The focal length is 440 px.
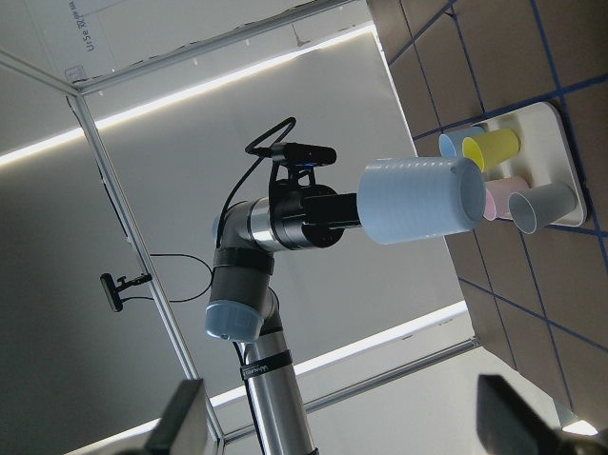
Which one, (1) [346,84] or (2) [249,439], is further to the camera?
(1) [346,84]

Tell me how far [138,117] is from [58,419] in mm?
1787

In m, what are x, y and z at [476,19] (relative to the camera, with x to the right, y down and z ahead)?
(0.326, -0.394, 0.836)

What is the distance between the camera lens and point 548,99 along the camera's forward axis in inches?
28.26

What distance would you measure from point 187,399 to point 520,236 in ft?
3.199

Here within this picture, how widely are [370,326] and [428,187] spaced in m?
2.323

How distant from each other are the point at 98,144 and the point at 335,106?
4.831ft

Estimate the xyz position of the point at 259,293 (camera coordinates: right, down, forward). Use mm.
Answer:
(-60, 89, 596)

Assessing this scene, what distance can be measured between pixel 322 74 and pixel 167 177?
1.032 m

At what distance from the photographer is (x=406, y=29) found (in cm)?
114.9

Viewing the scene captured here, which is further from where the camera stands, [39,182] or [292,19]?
[39,182]

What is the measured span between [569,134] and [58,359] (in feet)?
8.899

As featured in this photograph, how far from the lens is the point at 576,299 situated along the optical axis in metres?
0.844

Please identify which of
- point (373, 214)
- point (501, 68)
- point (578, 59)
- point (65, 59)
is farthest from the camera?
point (65, 59)

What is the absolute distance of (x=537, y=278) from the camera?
0.955 metres

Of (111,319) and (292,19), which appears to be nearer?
(292,19)

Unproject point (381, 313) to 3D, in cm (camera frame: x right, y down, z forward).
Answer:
(46.1, 51.2, 262.8)

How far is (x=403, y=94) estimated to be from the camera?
1331 millimetres

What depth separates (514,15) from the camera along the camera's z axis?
0.725 m

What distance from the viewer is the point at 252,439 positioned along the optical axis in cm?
143.1

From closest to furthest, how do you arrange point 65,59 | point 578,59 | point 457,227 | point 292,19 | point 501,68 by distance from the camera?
point 457,227
point 578,59
point 501,68
point 292,19
point 65,59

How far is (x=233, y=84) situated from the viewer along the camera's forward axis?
2428mm

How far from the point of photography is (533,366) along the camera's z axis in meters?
1.132
